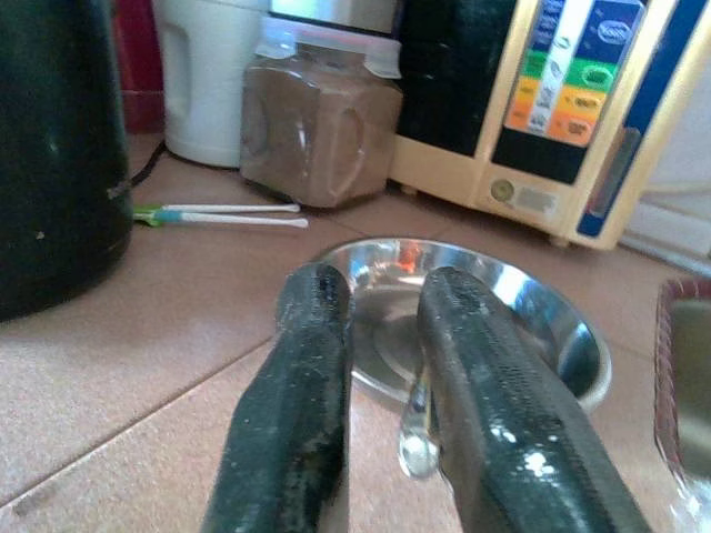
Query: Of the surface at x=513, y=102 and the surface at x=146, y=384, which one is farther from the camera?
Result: The surface at x=513, y=102.
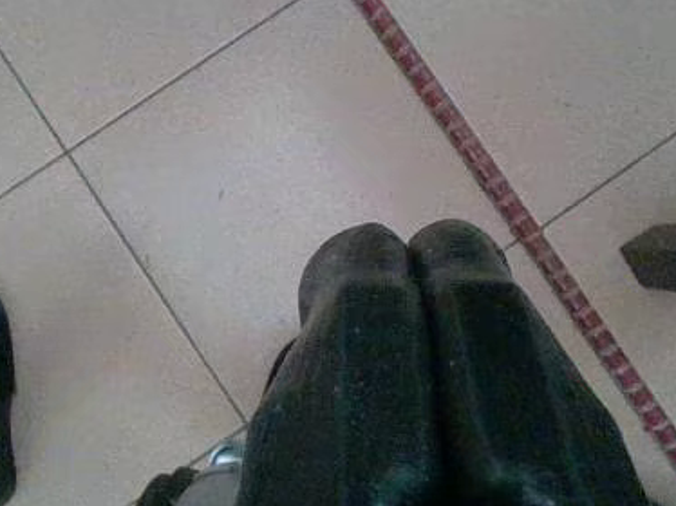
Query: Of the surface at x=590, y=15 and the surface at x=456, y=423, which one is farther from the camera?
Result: The surface at x=590, y=15.
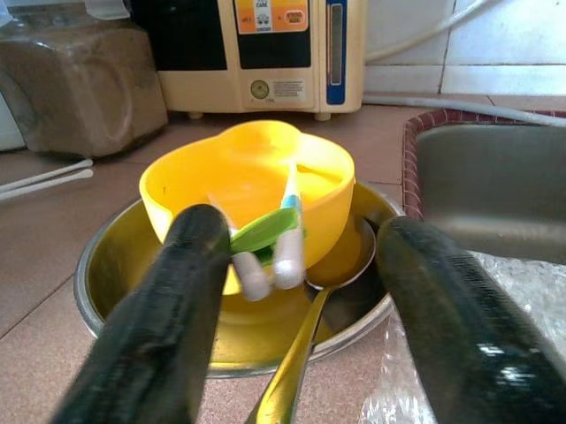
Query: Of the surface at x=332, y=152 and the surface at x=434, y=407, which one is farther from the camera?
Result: The surface at x=332, y=152.
